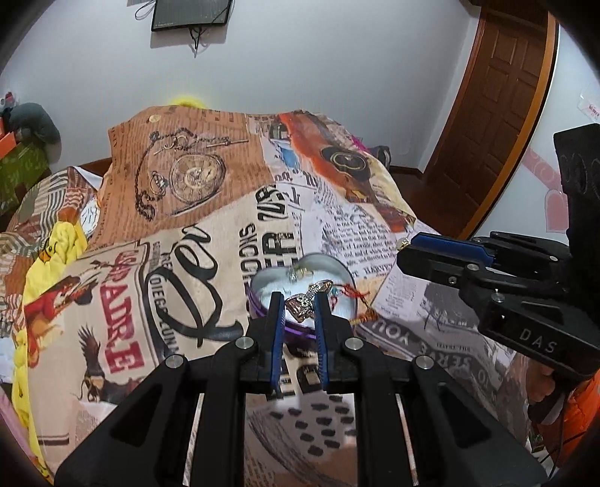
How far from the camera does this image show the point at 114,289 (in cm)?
17.9

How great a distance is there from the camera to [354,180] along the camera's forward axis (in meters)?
0.612

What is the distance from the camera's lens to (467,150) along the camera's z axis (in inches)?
57.12

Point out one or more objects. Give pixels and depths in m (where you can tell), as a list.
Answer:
- wooden door (498, 93)
- heart-shaped tin (339, 271): 0.230 m
- printed newspaper-pattern bedspread (210, 232): 0.290 m
- red cord (354, 292)

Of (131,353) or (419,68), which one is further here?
(419,68)

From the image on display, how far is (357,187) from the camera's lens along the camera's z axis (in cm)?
60.2

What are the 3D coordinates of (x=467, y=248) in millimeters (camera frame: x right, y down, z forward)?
(105, 4, 119)

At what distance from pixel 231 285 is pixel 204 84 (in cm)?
124.9

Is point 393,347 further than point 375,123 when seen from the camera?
No

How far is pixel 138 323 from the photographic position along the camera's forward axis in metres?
0.168

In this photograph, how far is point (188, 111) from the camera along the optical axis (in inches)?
21.09

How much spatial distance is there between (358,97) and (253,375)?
5.514ft

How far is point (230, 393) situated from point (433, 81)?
85.49 inches

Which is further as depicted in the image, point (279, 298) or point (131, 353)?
point (131, 353)

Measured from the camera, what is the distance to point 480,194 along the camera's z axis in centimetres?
140.8

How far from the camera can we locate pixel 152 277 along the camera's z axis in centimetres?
20.1

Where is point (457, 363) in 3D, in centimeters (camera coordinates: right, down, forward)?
(15.7, 12.2, 16.7)

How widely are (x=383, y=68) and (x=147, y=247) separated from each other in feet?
5.555
